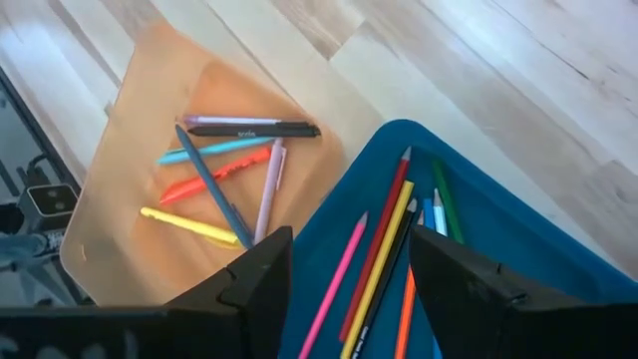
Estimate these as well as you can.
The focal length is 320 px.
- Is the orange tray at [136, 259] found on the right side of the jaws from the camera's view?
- No.
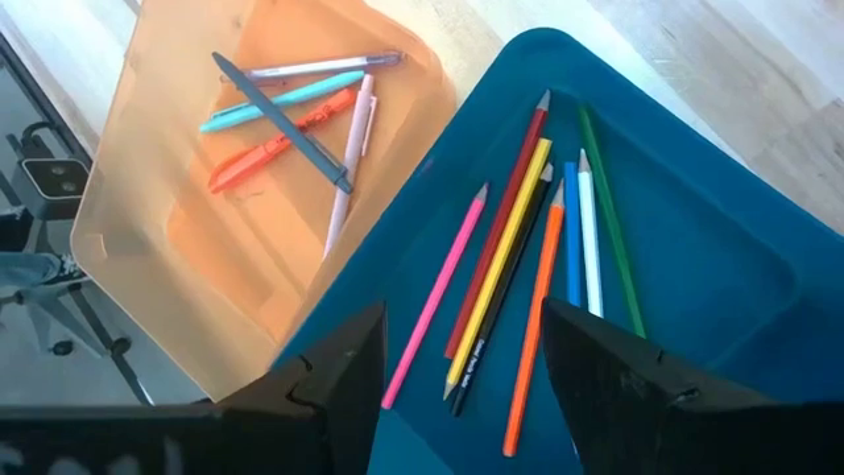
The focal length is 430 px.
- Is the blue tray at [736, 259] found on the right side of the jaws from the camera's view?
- Yes.
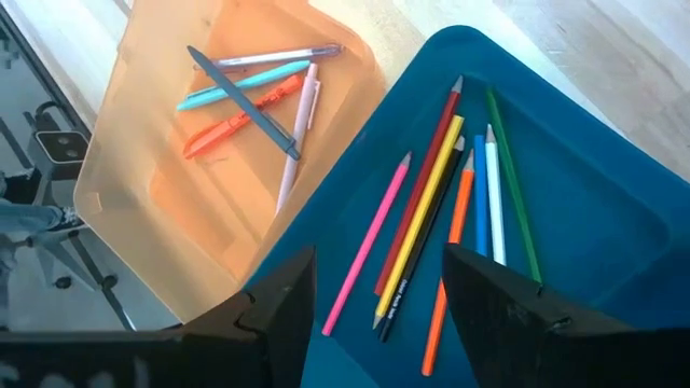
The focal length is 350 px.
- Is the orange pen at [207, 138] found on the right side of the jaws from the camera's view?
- No.
